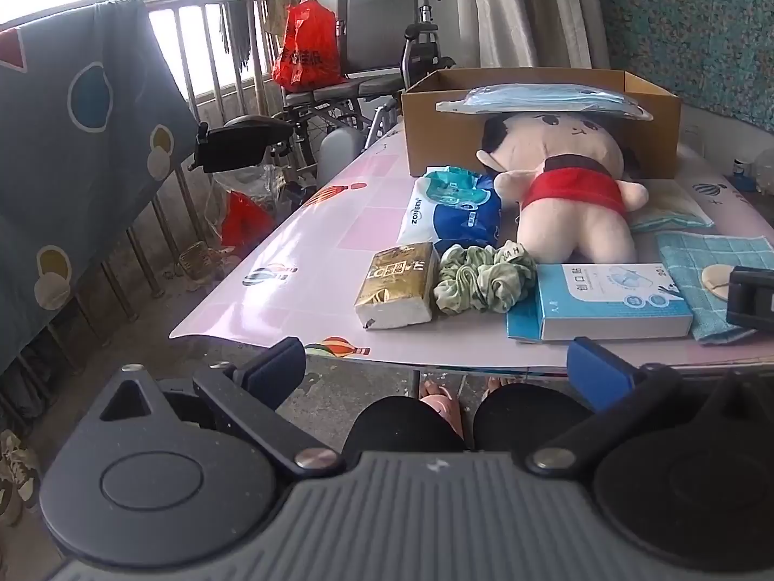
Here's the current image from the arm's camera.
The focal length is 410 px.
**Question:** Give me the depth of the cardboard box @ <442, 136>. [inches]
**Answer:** about 20.6 inches

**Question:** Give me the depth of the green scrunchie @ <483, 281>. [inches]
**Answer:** about 11.0 inches

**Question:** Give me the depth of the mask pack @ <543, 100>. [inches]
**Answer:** about 15.3 inches

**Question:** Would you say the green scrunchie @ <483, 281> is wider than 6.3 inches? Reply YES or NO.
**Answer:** NO

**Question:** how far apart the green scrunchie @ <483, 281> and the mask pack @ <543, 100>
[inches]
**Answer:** about 8.7 inches

